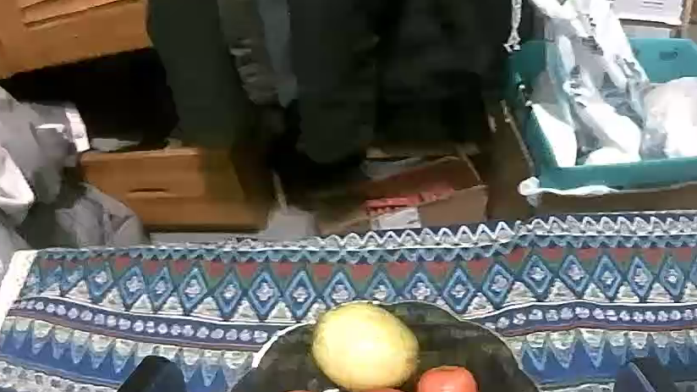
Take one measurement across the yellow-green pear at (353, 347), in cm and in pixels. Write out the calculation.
Actual span ~ 7.9 cm
Edge pixels: (310, 353), (417, 340)
Span in pixels = sqrt((417 - 310)**2 + (353 - 340)**2) = 108 px
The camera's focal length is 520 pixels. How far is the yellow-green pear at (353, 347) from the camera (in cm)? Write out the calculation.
Distance = focal length * actual span / span in pixels = 520 * 7.9 / 108 = 38.0 cm
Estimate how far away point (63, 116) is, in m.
0.83
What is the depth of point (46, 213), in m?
0.74
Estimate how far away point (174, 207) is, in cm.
92.9
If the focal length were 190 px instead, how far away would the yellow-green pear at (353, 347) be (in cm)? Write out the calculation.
Distance = focal length * actual span / span in pixels = 190 * 7.9 / 108 = 13.9 cm
